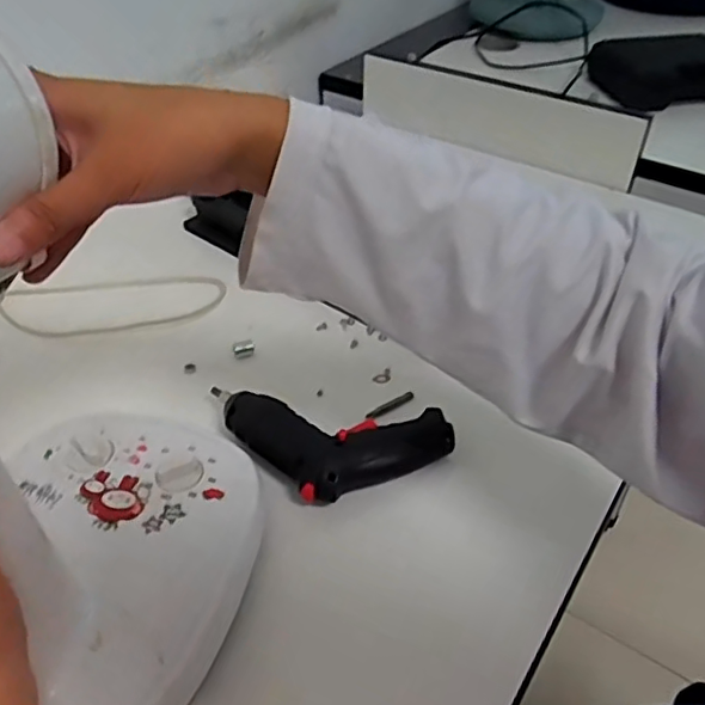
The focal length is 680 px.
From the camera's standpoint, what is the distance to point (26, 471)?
1.487ft

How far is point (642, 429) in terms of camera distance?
1.108ft

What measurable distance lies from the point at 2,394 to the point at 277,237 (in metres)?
0.381

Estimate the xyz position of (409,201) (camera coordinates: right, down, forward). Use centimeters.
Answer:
(2.5, -6.7, 30.3)

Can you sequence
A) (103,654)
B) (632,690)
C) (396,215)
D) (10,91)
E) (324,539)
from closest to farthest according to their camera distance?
(10,91) → (396,215) → (103,654) → (324,539) → (632,690)

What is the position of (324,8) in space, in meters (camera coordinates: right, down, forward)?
(-0.042, -0.517, 1.021)

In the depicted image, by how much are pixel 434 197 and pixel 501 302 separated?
0.062 m

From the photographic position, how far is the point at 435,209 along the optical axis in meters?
0.304

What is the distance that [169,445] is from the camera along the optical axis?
0.470m

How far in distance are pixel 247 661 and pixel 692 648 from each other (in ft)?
3.082

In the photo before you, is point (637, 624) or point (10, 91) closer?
point (10, 91)

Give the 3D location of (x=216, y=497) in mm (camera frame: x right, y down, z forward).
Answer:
(-88, 94, 440)

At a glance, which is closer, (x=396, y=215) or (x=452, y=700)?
(x=396, y=215)

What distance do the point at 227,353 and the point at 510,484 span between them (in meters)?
0.267

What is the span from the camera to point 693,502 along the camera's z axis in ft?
1.128

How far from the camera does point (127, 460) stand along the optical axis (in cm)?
46.1

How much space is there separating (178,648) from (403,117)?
30.70 inches

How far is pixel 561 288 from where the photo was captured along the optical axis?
12.65 inches

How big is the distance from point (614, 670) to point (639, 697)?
49 mm

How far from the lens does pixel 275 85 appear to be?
1101mm

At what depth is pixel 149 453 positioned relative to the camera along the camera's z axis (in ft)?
1.527

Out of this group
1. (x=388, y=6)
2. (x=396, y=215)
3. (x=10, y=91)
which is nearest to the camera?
(x=10, y=91)

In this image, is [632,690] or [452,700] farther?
[632,690]
